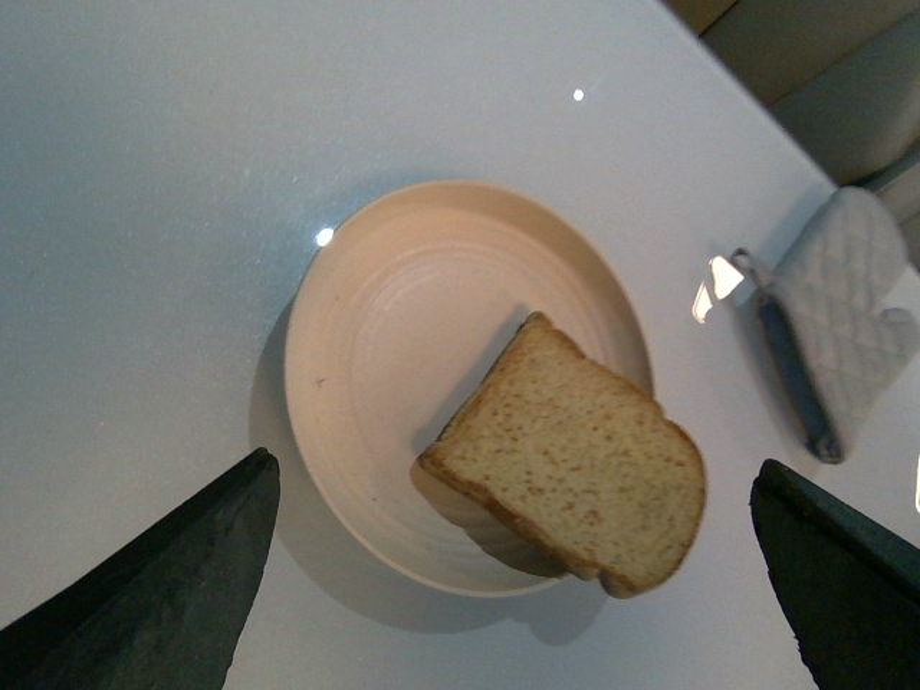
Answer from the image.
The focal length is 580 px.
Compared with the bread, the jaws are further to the left in the image.
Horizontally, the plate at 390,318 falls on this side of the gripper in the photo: left
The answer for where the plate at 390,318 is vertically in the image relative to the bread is up.
